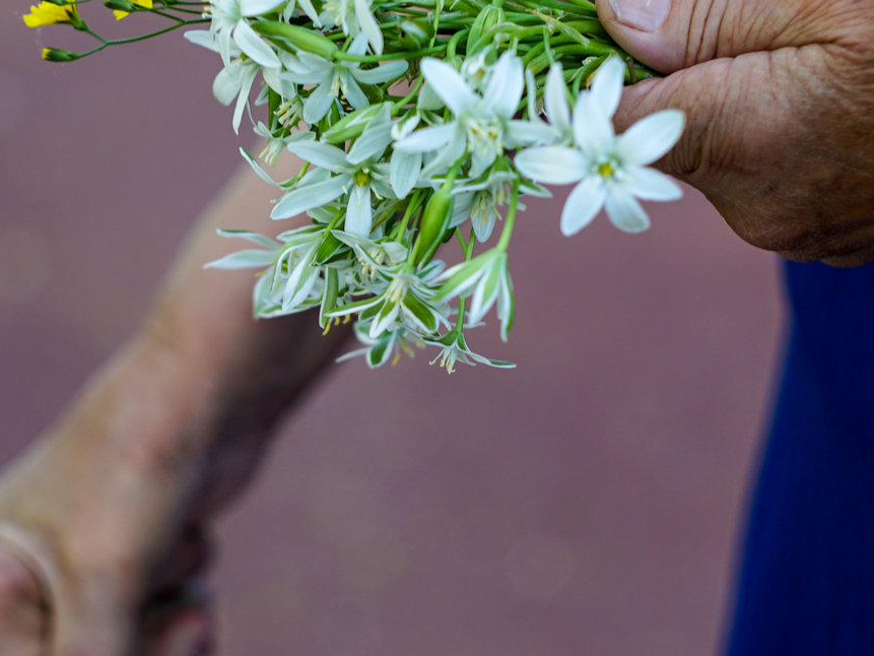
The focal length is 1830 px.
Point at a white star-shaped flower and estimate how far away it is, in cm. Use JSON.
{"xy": [606, 158], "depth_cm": 44.1}
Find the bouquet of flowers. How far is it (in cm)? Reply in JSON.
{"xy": [381, 61], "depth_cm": 46.4}
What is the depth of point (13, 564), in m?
0.673
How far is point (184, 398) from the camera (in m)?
0.666
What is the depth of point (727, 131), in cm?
46.9
